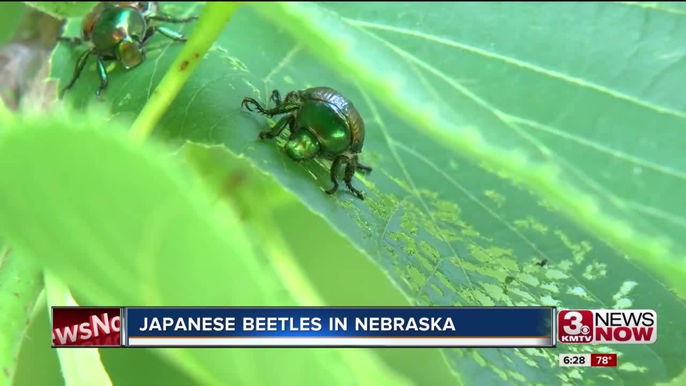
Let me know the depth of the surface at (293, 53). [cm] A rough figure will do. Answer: 8 cm
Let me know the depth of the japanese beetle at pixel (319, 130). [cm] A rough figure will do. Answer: 8 cm
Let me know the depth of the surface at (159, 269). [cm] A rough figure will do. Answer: 5 cm
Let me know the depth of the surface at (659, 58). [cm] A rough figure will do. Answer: 7 cm
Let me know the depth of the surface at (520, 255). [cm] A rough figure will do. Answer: 7 cm
